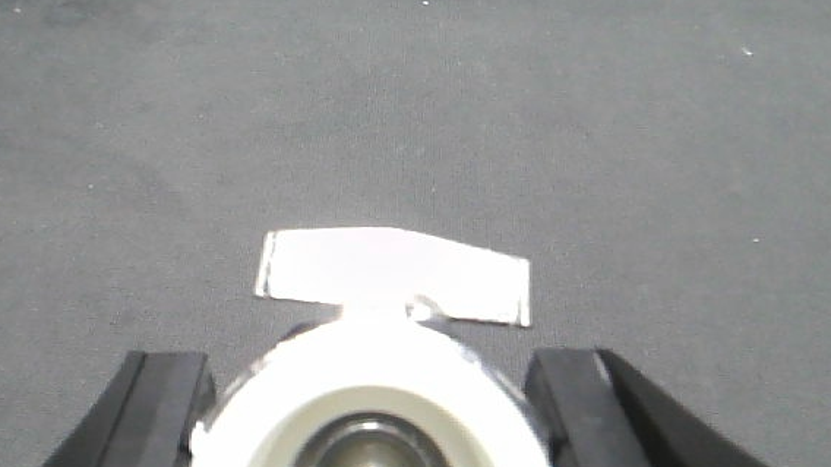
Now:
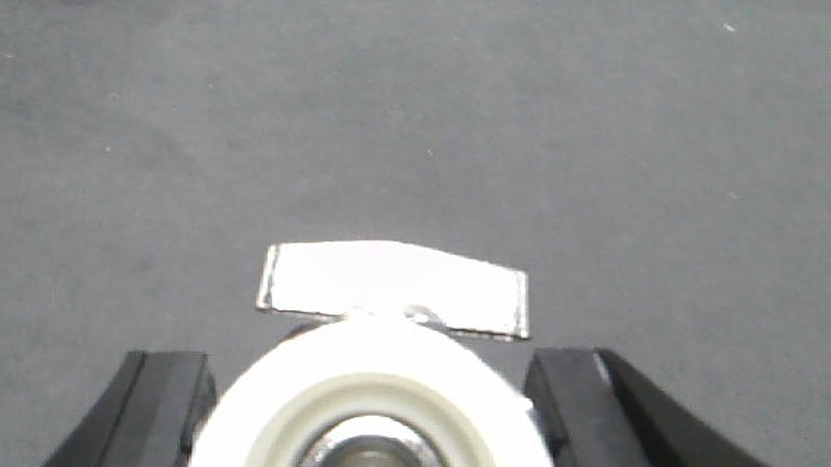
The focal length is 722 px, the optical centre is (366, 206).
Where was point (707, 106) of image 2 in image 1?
[725, 137]
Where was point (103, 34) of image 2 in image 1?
[88, 58]
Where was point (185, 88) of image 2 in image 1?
[173, 118]
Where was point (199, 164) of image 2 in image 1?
[187, 202]
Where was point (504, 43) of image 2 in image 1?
[509, 68]
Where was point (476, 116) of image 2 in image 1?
[480, 148]
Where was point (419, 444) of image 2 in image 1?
moved
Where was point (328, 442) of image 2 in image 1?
moved
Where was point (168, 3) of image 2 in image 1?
[158, 25]
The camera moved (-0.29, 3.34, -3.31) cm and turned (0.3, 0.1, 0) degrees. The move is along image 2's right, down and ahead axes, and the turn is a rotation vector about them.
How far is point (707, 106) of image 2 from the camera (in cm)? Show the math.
Same point in image 1: (725, 137)
Lens distortion: small
With the camera's turn undone = (725, 137) rotated by (-0.3, -0.1, 0) degrees = (723, 141)
Parallax in y = 141 − 106 = 35 px
Pixels from centre = 141 − 206 = -65 px
Depth = (focal length × move down − pixels from centre × move ahead) ÷ parallax = (722 × 3.34 − (-65) × (-3.31)) ÷ 35 = (2411.48 − 215.15) ÷ 35 = 2196.33 ÷ 35 = 62.8 cm
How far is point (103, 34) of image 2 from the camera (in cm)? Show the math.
Same point in image 1: (88, 58)
Lens distortion: small
With the camera's turn undone = (88, 58) rotated by (-0.3, -0.1, 0) degrees = (87, 62)
Parallax in y = 62 − 34 = 28 px
Pixels from centre = 62 − 206 = -144 px
Depth = (focal length × move down − pixels from centre × move ahead) ÷ parallax = (722 × 3.34 − (-144) × (-3.31)) ÷ 28 = (2411.48 − 476.64) ÷ 28 = 1934.84 ÷ 28 = 69.1 cm
